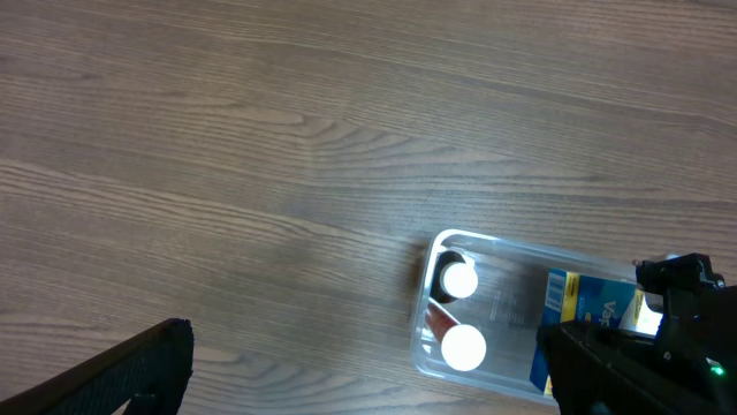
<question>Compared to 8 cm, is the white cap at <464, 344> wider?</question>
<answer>Nope</answer>
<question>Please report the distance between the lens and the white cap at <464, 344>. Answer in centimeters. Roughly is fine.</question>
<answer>About 29 cm</answer>
